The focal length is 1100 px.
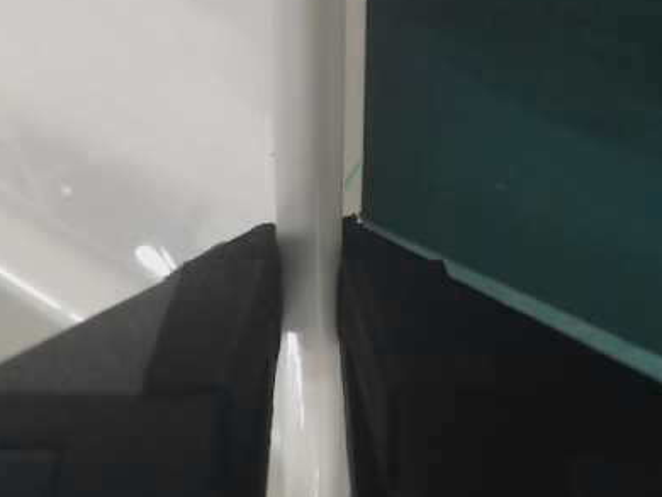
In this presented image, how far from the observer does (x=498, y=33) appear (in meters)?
0.199

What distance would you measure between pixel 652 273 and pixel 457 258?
0.041 m

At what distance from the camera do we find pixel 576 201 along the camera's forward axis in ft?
0.665

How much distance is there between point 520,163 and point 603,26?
0.104ft

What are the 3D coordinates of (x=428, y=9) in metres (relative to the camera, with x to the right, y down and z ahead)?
(0.018, -0.044, 0.205)

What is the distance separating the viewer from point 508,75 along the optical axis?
7.91 inches

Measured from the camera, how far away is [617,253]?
202 millimetres

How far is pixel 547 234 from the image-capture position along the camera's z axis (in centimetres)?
20.9

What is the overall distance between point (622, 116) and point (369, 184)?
5.8 cm

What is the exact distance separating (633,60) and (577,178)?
0.083 ft

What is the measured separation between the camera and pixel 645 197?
0.635ft

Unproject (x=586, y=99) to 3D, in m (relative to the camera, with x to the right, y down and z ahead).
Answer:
(0.044, -0.026, 0.193)

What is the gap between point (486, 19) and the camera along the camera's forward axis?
0.653ft

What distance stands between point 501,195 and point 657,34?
45 millimetres

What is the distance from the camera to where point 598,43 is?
0.616 feet

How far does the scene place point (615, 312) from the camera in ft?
0.679

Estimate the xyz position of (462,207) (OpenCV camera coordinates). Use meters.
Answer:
(0.026, -0.008, 0.219)
